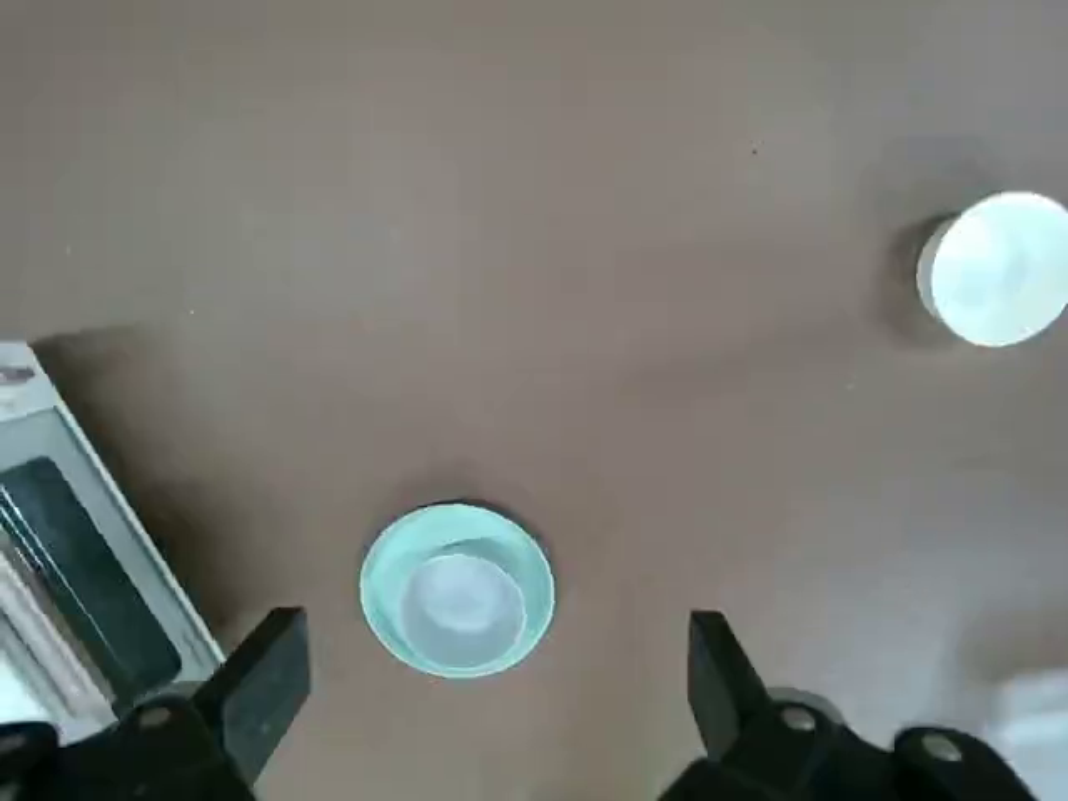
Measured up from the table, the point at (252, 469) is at 0mm.
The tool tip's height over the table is 444mm.
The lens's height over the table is 583mm.
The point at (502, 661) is 23mm above the table.
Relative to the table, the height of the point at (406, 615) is 16mm.
